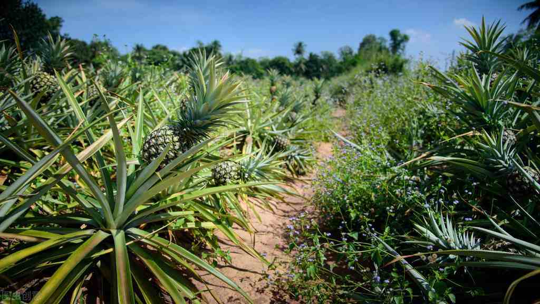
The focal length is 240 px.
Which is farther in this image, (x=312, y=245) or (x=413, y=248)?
(x=312, y=245)

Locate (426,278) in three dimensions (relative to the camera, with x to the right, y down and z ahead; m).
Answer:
(1.29, 1.04, 1.98)

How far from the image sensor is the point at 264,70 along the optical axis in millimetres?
66625

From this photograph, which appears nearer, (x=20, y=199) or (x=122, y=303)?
(x=122, y=303)

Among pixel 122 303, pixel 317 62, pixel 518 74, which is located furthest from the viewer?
pixel 317 62

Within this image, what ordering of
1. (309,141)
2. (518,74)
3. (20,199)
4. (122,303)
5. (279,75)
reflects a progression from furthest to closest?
(279,75), (309,141), (518,74), (20,199), (122,303)

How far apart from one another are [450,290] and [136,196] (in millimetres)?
2228

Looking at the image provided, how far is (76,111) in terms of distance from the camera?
1.92 metres

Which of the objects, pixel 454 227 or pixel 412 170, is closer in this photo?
pixel 454 227

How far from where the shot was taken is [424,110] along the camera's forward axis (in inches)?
177

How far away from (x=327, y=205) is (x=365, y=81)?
1122 cm

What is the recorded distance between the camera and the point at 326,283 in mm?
2078

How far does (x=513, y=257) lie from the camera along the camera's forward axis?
4.48 ft

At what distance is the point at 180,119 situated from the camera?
2191mm

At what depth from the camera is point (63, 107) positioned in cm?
328

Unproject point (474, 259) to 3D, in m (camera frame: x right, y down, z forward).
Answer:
(1.57, 0.82, 1.84)

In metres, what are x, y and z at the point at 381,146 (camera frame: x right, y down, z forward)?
(1.66, -0.07, 3.57)

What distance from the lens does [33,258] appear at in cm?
138

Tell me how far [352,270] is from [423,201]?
1066 mm

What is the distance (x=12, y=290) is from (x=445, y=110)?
4.75 metres

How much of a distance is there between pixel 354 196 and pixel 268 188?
112 centimetres

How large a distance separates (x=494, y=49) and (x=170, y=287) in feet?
13.7

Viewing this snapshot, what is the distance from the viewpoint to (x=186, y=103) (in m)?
2.16
